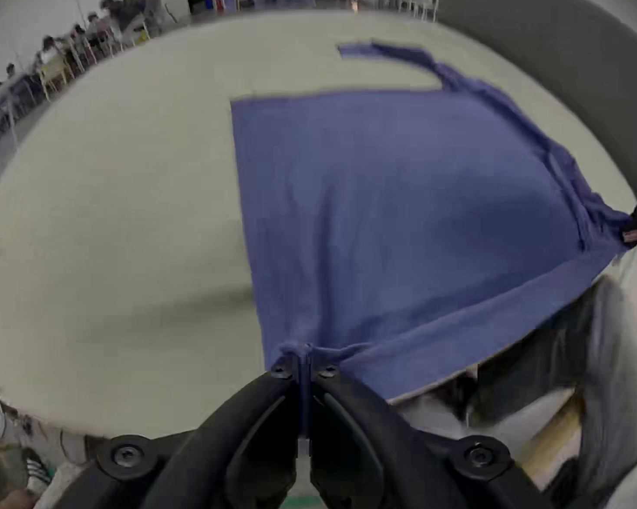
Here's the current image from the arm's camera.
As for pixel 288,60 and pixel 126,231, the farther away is pixel 288,60.
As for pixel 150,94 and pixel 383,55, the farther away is pixel 383,55.
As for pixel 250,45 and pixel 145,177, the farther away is pixel 250,45.
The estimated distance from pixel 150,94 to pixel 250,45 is 302 mm.
